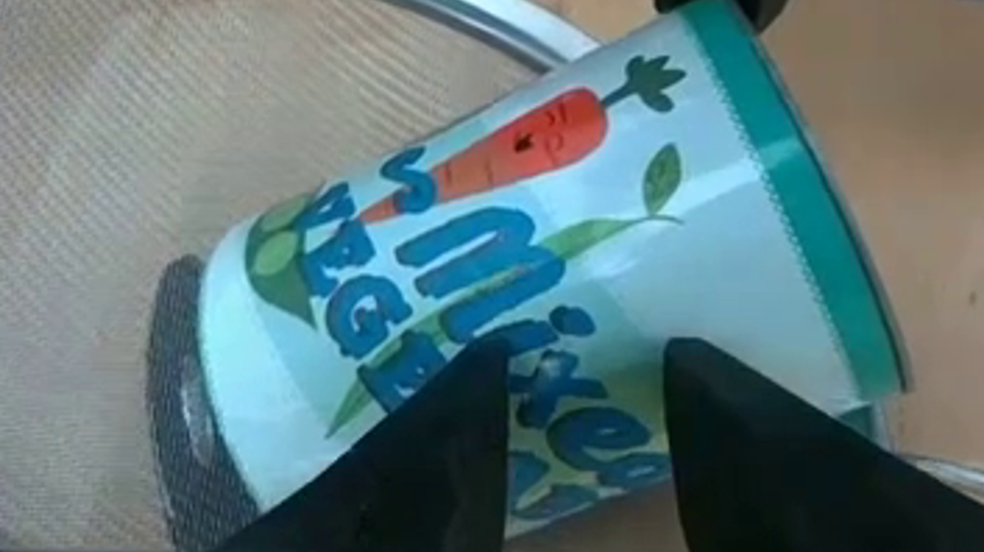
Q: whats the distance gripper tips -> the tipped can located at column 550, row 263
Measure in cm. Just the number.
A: 1.4
